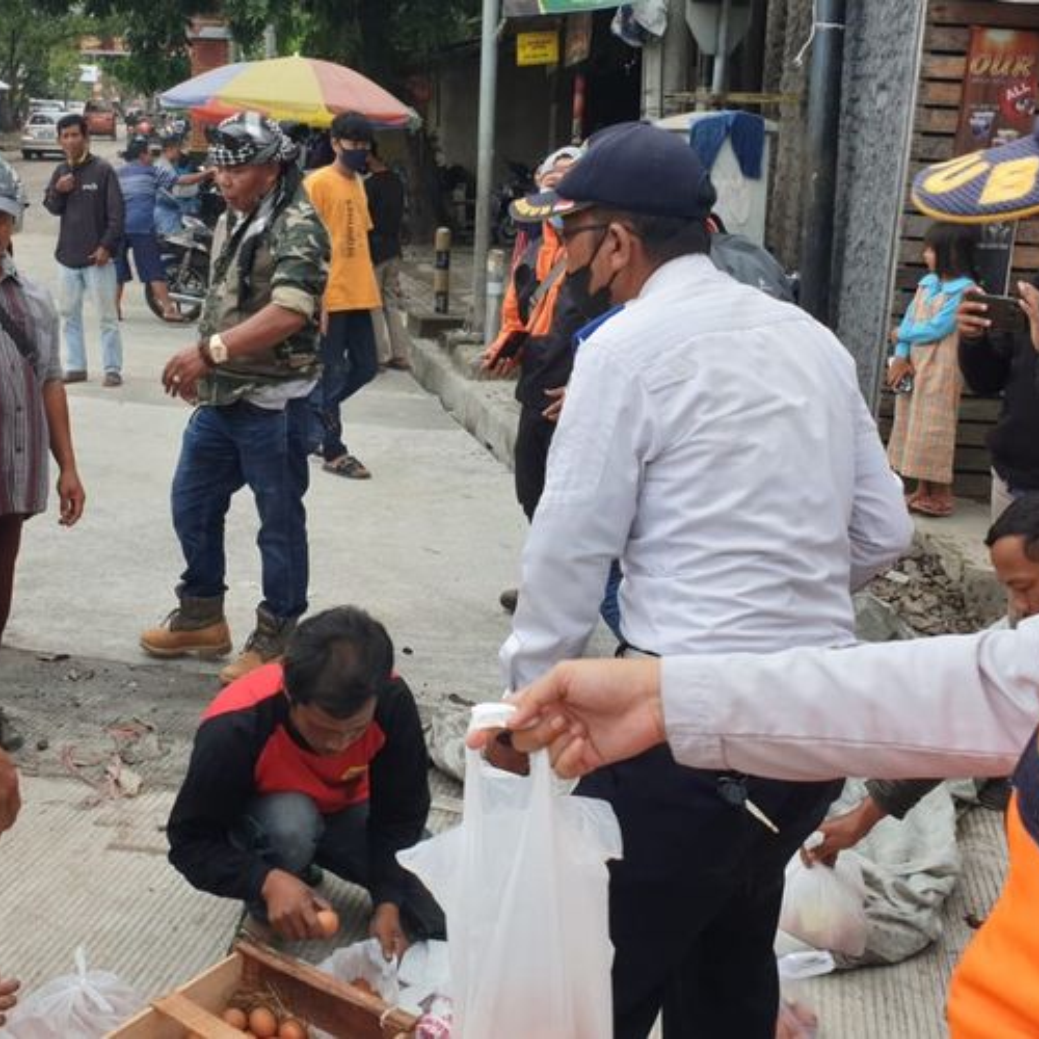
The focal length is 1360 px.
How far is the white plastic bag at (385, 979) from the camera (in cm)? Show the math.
Edges: (318, 967), (449, 971)
Real size ≈ 29.1 cm
Apparent size = sqrt((449 - 318)^2 + (971 - 967)^2) = 131 px
Distance = focal length * real size / apparent size = 1360 * 29.1 / 131 = 302.1 cm
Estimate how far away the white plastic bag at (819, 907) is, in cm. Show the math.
Edges: (839, 860), (840, 957)
Real size ≈ 22.0 cm
Apparent size = sqrt((840 - 839)^2 + (957 - 860)^2) = 97 px
Distance = focal length * real size / apparent size = 1360 * 22.0 / 97 = 308.5 cm
